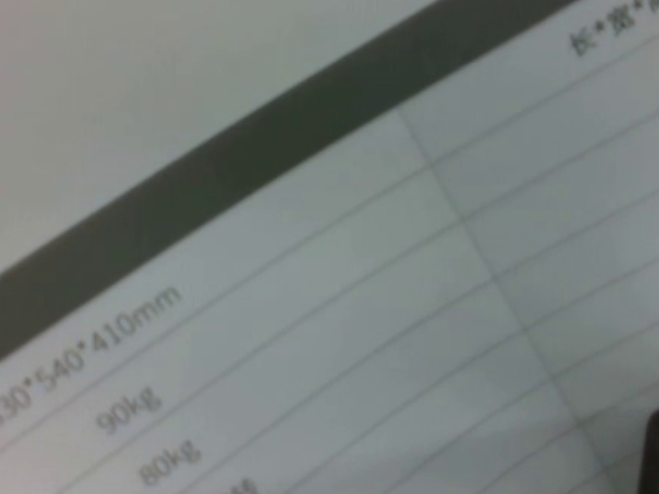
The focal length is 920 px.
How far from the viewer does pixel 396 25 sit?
10.4cm

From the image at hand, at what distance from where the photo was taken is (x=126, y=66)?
0.333ft

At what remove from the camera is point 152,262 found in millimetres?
105

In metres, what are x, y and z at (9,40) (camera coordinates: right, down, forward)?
(-0.034, -0.022, 0.100)

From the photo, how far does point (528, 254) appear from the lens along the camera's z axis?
0.362ft

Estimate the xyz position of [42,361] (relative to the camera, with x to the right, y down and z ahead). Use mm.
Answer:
(-32, 13, 105)

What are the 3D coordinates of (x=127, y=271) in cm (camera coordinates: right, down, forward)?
(-2.3, 0.3, 10.5)

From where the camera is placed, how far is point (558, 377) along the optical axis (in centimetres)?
11.3

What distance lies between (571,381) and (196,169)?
2.05 inches

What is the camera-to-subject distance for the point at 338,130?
10.5 cm

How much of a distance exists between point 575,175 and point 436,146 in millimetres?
17

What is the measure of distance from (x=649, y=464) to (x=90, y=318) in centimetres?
6.7

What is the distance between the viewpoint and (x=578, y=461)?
11.5 cm

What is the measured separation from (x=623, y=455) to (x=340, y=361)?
3.8 cm

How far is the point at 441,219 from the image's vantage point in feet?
0.354

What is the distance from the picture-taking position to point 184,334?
0.349ft

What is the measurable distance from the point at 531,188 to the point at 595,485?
38 millimetres

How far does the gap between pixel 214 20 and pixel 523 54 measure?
35 mm
